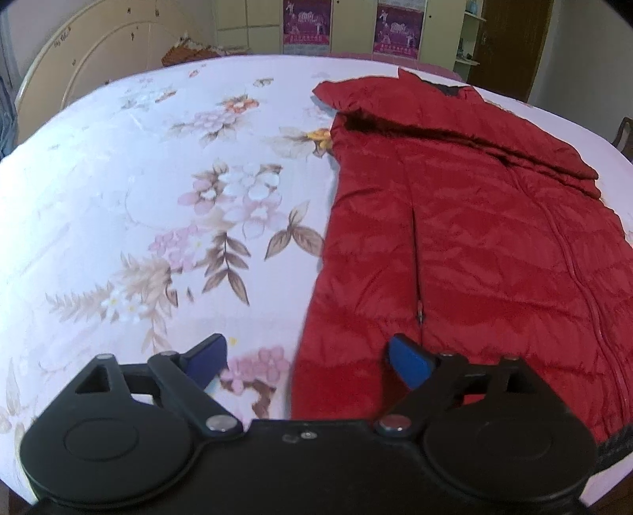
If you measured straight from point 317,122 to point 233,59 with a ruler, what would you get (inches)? Roughly 16.3 in.
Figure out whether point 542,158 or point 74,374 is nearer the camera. Point 74,374.
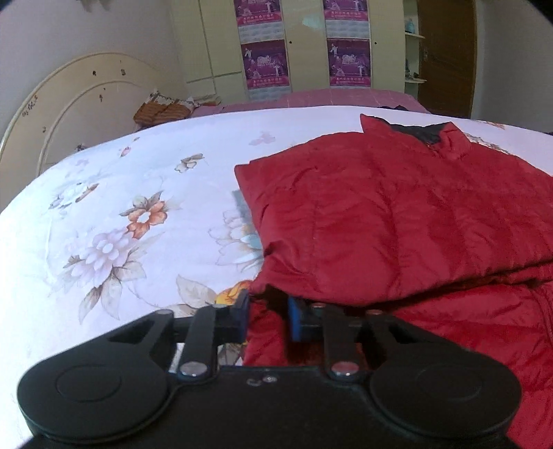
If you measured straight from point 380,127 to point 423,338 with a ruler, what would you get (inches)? Roughly 11.5 in.
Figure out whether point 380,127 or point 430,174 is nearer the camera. Point 430,174.
